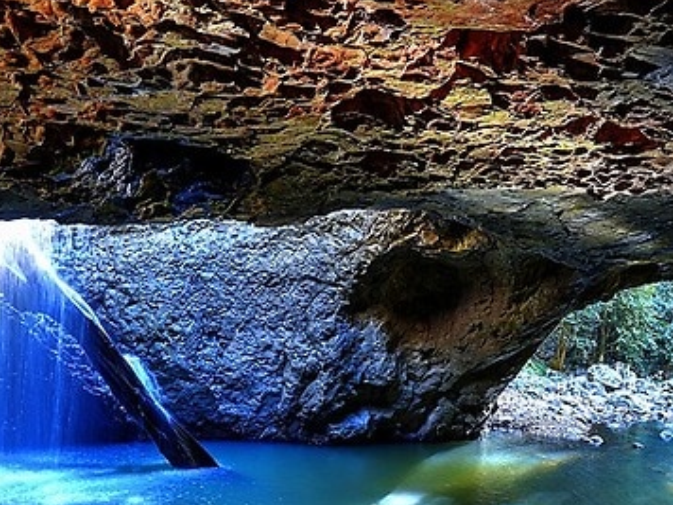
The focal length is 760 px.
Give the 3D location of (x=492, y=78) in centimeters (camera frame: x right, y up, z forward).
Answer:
(82, 90, 398)

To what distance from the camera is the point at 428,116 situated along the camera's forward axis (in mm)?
4600

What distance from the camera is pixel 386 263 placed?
1009cm

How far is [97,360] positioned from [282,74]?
24.2ft

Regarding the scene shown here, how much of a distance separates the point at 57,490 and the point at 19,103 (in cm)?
492

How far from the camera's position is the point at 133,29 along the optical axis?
11.5 ft

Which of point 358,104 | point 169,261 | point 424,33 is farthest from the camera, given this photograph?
point 169,261

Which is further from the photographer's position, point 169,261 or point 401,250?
point 169,261

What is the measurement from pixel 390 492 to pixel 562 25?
593cm

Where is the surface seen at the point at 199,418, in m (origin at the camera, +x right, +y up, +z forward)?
(-2.03, -2.50, 11.37)

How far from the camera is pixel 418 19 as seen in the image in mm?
3306

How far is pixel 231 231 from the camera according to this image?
11084 mm

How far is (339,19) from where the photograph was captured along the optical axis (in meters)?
3.35

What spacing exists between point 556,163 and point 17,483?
6638 millimetres

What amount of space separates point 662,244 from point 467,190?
277 centimetres

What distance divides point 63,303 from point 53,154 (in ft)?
19.5

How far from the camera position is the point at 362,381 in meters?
10.8

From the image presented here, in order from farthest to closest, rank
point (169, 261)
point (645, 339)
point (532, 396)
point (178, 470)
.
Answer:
point (645, 339)
point (532, 396)
point (169, 261)
point (178, 470)

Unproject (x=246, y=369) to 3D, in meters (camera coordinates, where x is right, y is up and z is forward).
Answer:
(-1.30, -1.73, 11.14)

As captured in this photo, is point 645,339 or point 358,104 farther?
point 645,339

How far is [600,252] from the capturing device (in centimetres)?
817

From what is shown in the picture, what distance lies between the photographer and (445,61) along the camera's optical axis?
3.82 m

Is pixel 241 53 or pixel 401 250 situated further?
pixel 401 250
